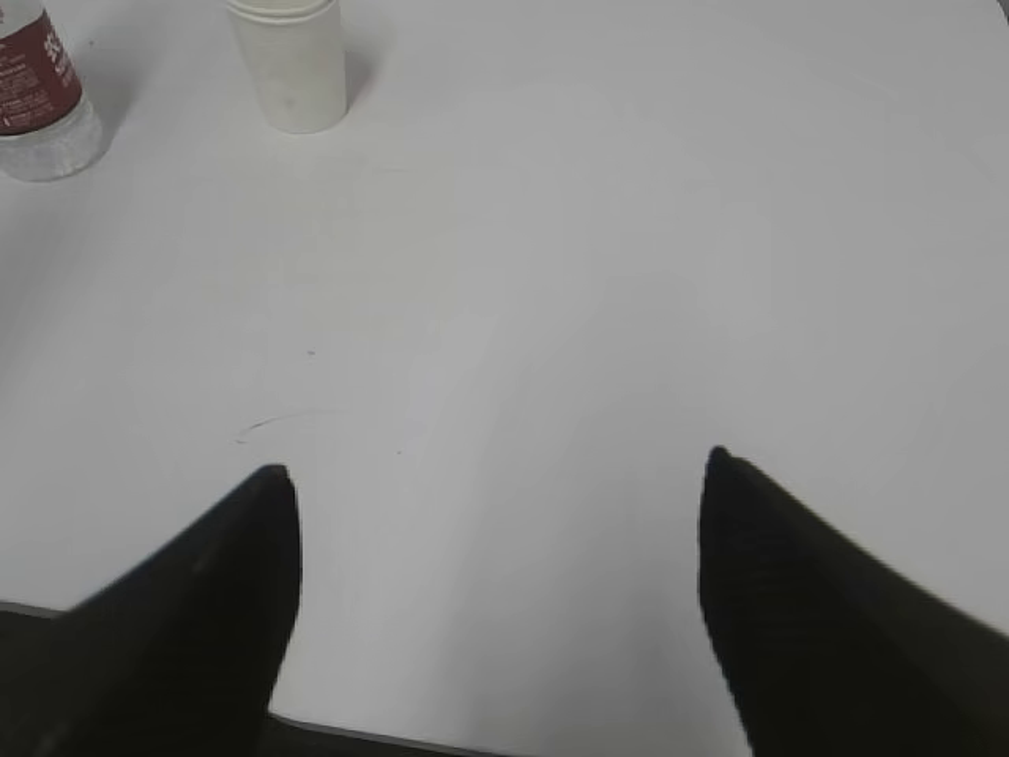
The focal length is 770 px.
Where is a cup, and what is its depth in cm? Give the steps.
Position in the image: (289, 38)
Edges: (247, 69), (345, 59)
Span in pixels = sqrt((345 - 247)^2 + (69 - 59)^2) = 99 px
Actual span: about 5.9 cm
Distance = focal length * actual span / span in pixels = 770 * 5.9 / 99 = 45.9 cm
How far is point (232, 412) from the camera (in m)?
0.383
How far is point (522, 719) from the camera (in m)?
0.304
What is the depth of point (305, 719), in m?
0.302
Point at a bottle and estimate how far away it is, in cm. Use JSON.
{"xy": [51, 126], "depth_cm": 45.1}
